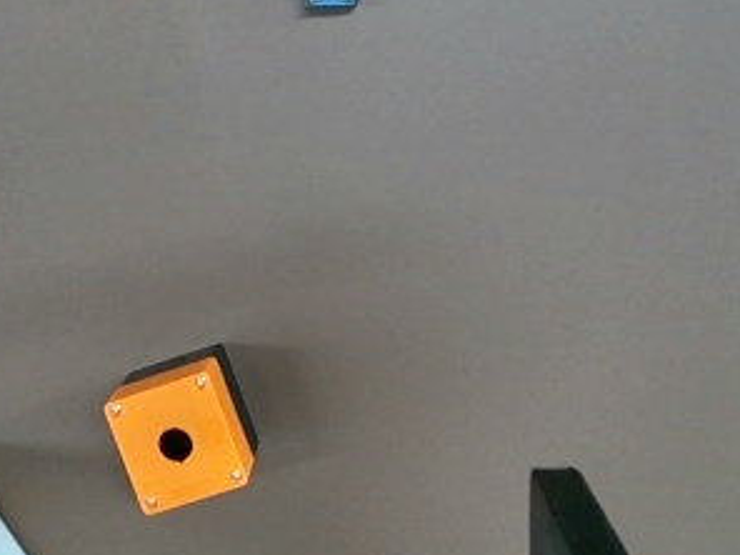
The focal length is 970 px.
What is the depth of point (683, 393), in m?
0.65
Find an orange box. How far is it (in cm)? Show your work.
Position in the image: (181, 418)
Edges: (159, 363), (204, 498)
Span in pixels = √((204 - 159)² + (498 - 363)²) = 142 px
Physical span ≈ 9.1 cm
Depth = focal length × physical span / span in pixels = 970 × 9.1 / 142 = 62.2 cm
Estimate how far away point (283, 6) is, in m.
0.65
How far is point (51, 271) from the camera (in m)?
0.68
